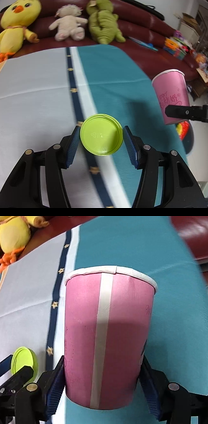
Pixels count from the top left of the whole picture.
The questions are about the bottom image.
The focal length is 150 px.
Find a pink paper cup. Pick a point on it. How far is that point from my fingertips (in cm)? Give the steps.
Where the fingertips would meet: at (104, 362), depth: about 12.9 cm
Pink paper cup: at (108, 334), depth: about 8.1 cm
Ahead = object depth - fingertip depth = 8.1 - 12.9 = -4.8 cm
Right of the fingertips: about 0.2 cm
Down from the fingertips: about -2.9 cm
Total distance = sqrt(ahead^2 + right^2 + down^2) = sqrt((-4.8)^2 + 0.2^2 + (-2.9)^2) = 5.6 cm
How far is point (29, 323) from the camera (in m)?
0.294
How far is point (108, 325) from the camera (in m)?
0.081
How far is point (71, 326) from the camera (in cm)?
9.0
